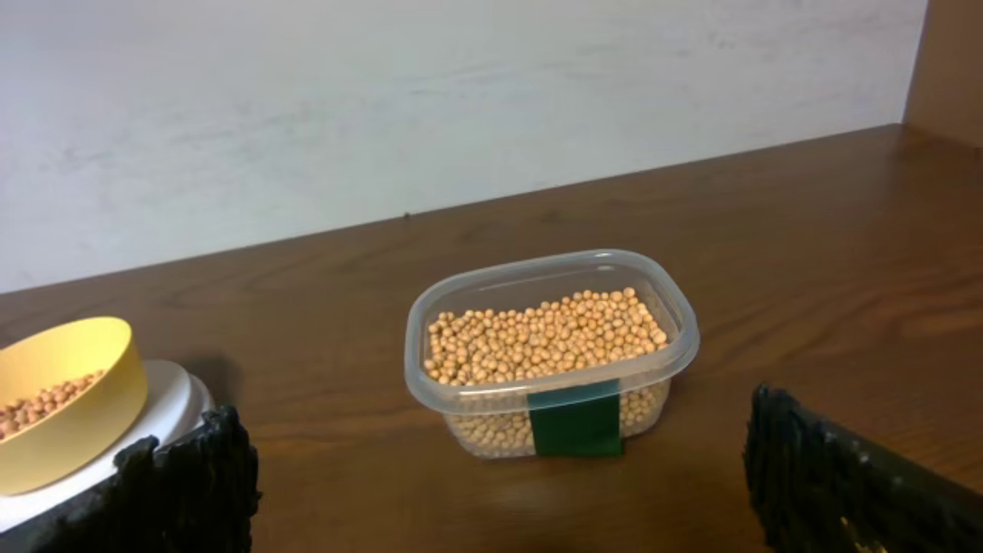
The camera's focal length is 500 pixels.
* **measured fingertip distance to the green label (meters):** 0.183
* **the bowl near <86, 346> left/right of gripper:** left
* **fingertips to the bowl near <86, 346> along approach axis (meters):** 0.216
* **the scale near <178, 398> side-to-side offset from the fingertips (meters):** left: 0.207
